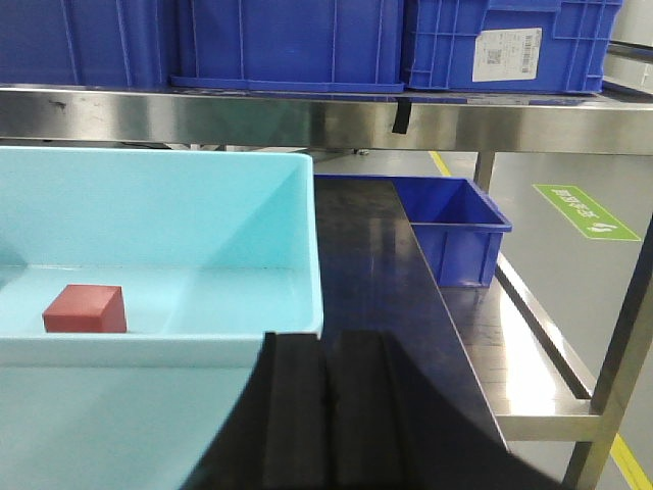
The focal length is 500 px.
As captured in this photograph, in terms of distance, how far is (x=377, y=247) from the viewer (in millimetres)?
477

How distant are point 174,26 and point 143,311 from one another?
1.717ft

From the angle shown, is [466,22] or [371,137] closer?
[371,137]

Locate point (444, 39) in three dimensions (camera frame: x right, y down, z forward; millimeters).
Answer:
(183, -288, 773)

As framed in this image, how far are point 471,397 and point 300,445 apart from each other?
9.98 inches

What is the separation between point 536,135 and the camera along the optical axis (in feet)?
2.06

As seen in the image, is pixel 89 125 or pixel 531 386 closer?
pixel 89 125

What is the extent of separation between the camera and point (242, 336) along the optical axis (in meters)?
0.19

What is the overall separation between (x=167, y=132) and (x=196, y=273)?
0.27 meters

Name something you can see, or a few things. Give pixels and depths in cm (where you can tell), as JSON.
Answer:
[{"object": "red cube", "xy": [84, 307], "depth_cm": 29.0}, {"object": "light teal bin", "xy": [306, 255]}]

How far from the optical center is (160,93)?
0.60 meters

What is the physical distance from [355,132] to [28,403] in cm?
48.6

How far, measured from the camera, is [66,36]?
63.1 centimetres

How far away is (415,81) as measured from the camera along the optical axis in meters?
0.80

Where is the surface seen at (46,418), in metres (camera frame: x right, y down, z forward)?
(-0.107, 0.074, 0.196)

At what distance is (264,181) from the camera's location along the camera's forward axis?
1.282 feet

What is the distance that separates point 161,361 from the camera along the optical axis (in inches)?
7.44

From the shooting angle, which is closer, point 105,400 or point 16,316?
point 105,400
